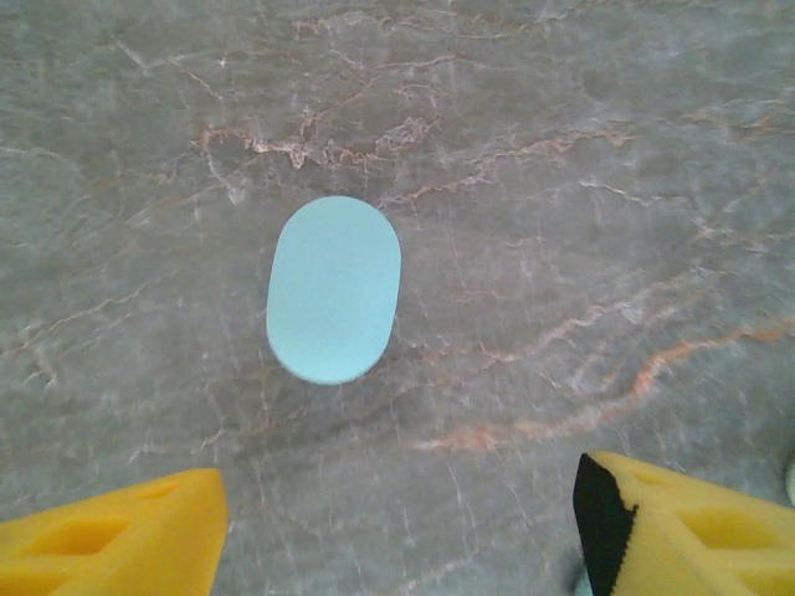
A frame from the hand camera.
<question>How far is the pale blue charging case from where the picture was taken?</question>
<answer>Depth: 15.2 cm.</answer>
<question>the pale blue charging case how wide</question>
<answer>Best guess: 4.0 cm.</answer>
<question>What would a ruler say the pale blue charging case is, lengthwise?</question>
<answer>Maybe 5.8 cm.</answer>
